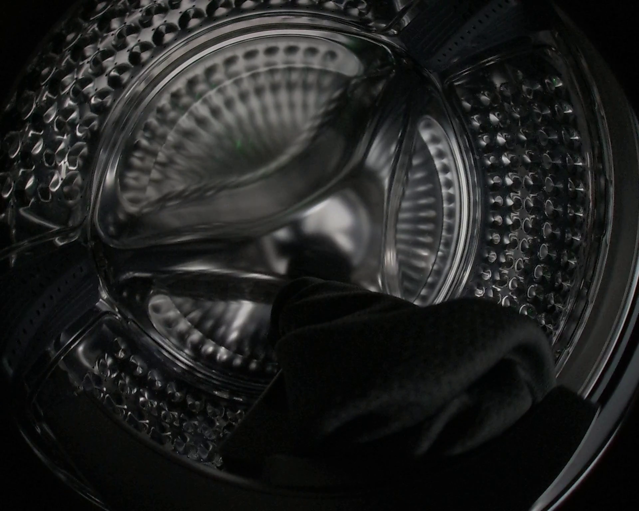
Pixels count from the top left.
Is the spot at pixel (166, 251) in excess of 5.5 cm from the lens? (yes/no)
Yes.

